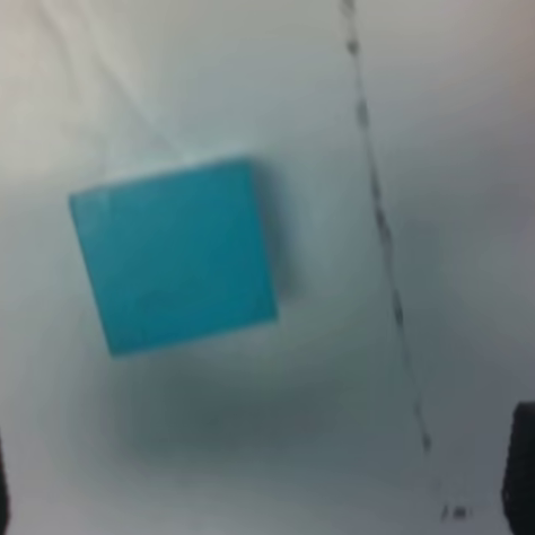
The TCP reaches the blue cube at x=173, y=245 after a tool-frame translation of 1.5 cm left, 2.1 cm up and 4.7 cm forward.
